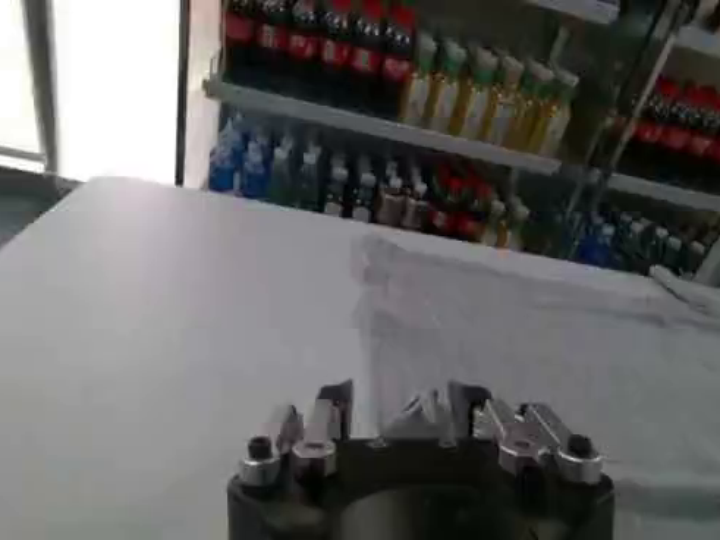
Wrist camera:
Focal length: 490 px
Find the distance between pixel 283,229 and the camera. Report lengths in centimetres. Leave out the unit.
44.1
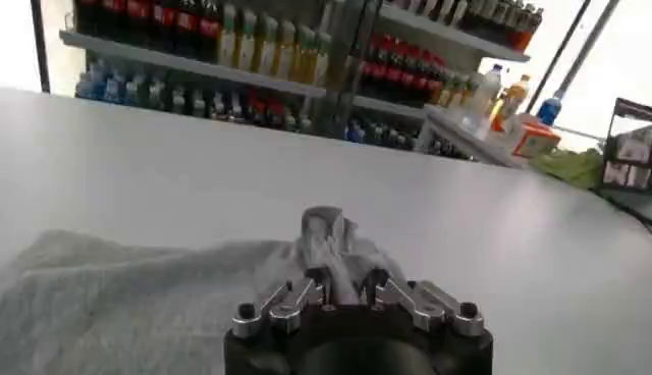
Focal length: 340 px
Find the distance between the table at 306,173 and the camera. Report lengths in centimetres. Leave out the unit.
49.8
